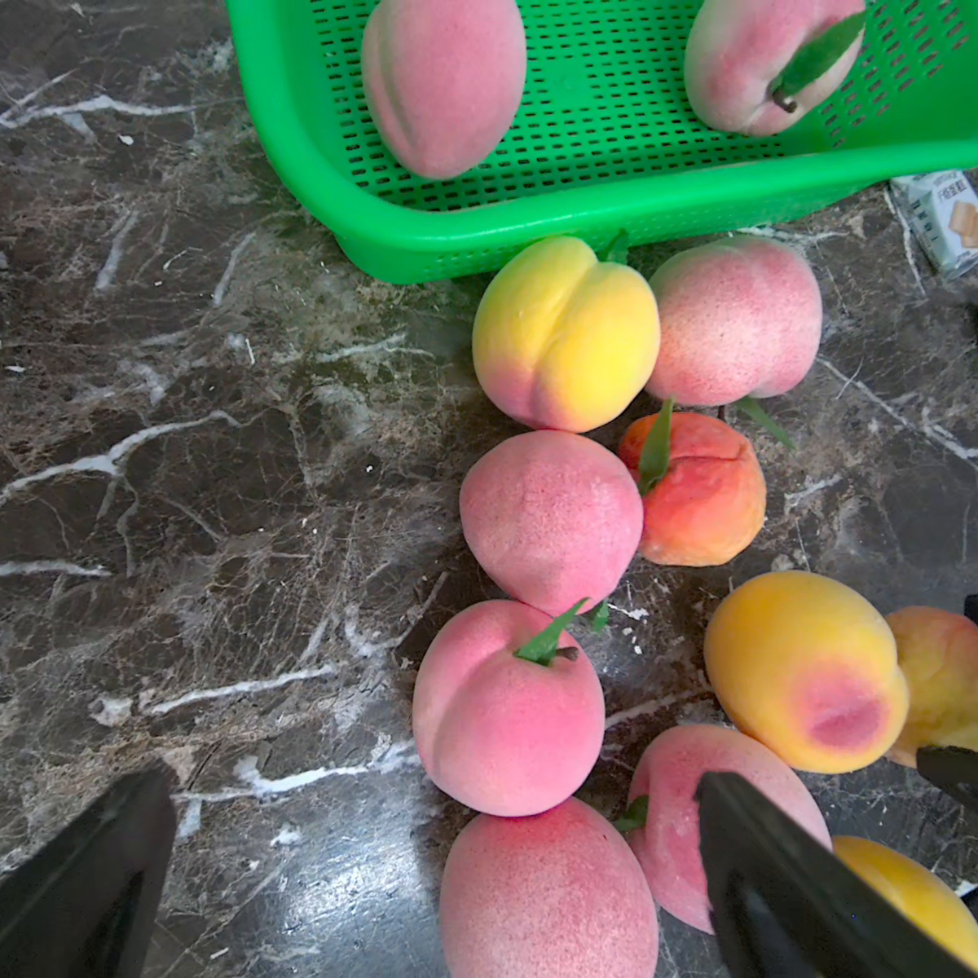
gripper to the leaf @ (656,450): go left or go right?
The leaf @ (656,450) lies to the gripper's right.
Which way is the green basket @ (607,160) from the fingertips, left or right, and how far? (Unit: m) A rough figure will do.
The left/right gap between the gripper fingers and the green basket @ (607,160) measures 0.10 meters right.
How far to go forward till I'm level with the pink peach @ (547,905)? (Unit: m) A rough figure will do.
Measured along the approach axis, the fingertips are short of the pink peach @ (547,905) by 0.05 meters.
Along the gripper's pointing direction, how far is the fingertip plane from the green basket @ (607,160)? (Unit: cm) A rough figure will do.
Looking down the gripper's axis, the fingertips are behind the green basket @ (607,160) by 30 centimeters.
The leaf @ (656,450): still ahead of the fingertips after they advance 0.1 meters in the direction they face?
Yep
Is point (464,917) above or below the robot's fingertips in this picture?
In the picture, point (464,917) is below the robot's fingertips.
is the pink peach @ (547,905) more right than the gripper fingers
Yep
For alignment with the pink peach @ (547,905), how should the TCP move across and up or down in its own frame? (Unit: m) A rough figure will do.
Aligning the claw with the pink peach @ (547,905) in the gripper's frame takes 0.04 meters right and 0.12 meters down.
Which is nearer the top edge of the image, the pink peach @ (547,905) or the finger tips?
The finger tips are nearer the top of the image than the pink peach @ (547,905).
